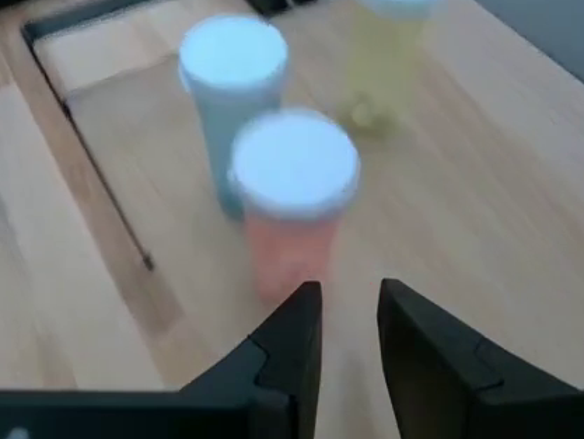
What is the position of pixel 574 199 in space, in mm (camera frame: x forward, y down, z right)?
(165, -7, 106)

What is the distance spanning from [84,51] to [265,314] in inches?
15.36

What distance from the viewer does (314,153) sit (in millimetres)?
98

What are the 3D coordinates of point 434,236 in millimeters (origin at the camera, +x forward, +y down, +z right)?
(157, 6, 50)

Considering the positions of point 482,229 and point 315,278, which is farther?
point 482,229

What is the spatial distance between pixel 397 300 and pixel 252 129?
1.89 inches

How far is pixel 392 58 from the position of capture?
0.152m

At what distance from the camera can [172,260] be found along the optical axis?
15.3cm

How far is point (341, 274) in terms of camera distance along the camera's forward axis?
15.0cm

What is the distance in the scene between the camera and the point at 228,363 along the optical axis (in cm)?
6.6

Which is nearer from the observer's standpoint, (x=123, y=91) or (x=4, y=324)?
(x=123, y=91)

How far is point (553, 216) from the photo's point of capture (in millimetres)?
161

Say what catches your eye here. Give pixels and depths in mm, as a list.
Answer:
- yellowish bottle (394, 38): 144 mm
- pale blue bottle (234, 97): 112 mm
- orange bottle (292, 199): 93 mm

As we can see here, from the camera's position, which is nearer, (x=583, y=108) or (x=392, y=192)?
(x=392, y=192)

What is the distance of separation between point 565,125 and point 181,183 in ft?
0.515

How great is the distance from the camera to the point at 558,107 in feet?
0.619

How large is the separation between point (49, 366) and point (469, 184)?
0.855 feet

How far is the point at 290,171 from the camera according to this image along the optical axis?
0.315ft
